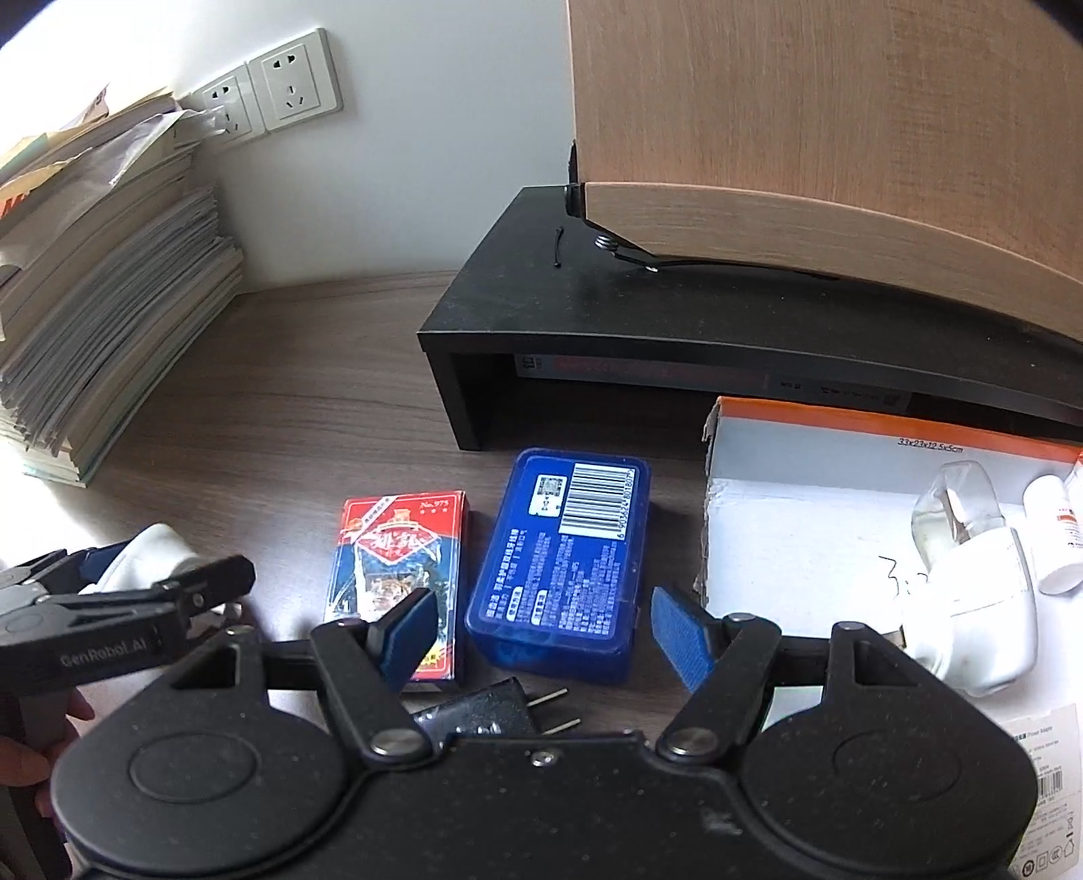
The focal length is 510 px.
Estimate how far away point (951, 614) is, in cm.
12.7
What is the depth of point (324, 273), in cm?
45.0
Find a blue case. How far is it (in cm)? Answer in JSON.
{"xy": [554, 606], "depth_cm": 16.8}
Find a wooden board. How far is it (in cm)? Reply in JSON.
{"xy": [881, 105], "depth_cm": 14.7}
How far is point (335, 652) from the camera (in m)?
0.079
